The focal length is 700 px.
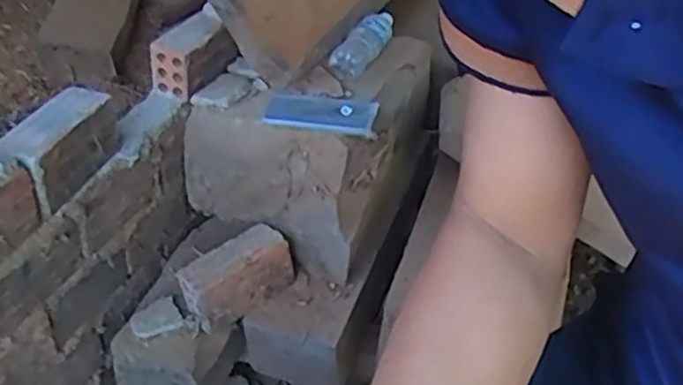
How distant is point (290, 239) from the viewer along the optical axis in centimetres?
114.9

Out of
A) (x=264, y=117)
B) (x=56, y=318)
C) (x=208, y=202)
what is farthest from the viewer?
(x=208, y=202)

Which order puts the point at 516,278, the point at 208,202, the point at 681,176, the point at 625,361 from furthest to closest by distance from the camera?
the point at 208,202, the point at 625,361, the point at 516,278, the point at 681,176

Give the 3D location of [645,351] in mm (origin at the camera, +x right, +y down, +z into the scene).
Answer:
(169, 89, 389)

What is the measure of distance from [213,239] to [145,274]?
0.436 feet

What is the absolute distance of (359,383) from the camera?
4.077ft

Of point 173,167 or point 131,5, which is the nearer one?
point 173,167

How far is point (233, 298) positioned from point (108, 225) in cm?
22.1

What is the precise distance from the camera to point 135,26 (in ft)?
6.752

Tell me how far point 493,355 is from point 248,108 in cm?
85.6

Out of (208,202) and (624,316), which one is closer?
(624,316)

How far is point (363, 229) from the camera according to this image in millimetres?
1142

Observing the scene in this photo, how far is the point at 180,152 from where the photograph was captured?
3.766 ft

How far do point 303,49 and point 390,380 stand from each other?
868 millimetres

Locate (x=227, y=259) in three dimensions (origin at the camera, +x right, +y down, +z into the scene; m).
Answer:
(-0.179, 0.105, 1.096)

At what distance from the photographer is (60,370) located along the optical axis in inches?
40.04

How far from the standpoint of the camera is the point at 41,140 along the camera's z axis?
0.853m

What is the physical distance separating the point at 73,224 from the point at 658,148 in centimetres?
85.3

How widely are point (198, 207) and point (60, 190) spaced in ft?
1.070

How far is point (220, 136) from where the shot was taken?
1.142 m

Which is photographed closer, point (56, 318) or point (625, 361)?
point (625, 361)

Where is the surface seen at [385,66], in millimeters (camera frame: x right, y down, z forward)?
(76, -217, 1207)

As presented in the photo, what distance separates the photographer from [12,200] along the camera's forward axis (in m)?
0.815
